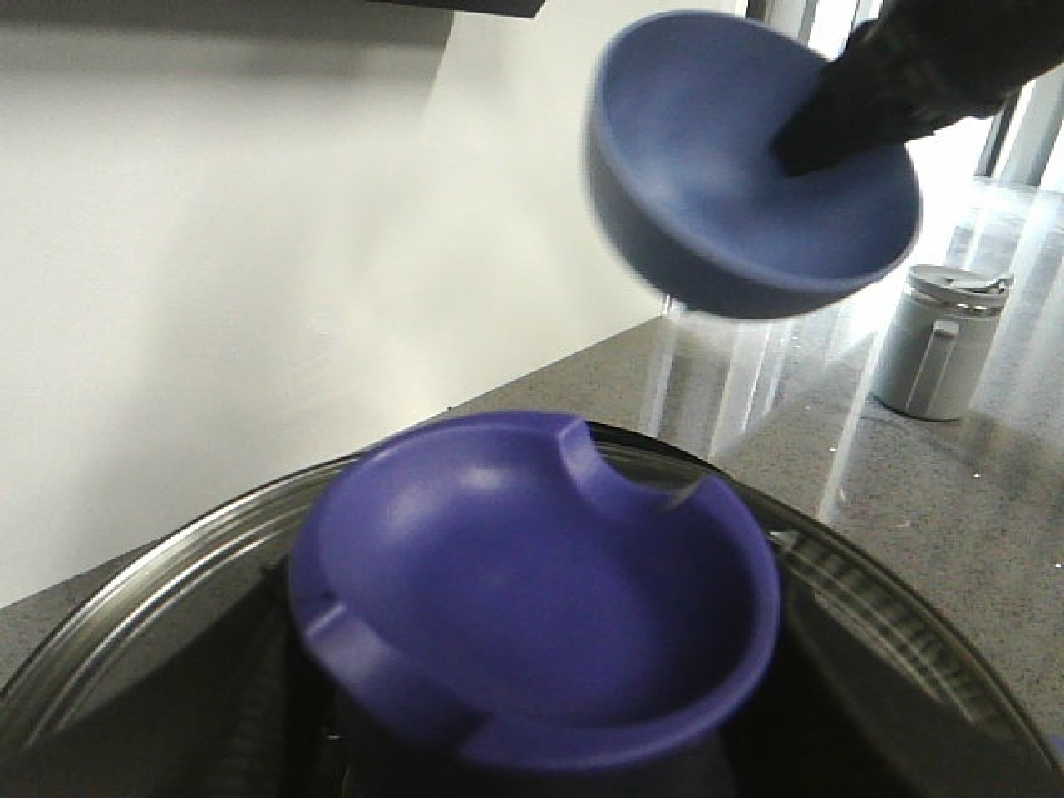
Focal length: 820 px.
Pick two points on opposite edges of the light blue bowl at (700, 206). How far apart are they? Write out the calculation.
True span ≈ 14.6 cm
Opposite edges: (615, 39), (847, 295)
Span in the image = √((847 - 615)² + (295 - 39)²) = 345 px
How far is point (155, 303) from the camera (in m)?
0.424
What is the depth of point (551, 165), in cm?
65.5
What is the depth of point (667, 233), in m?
0.314
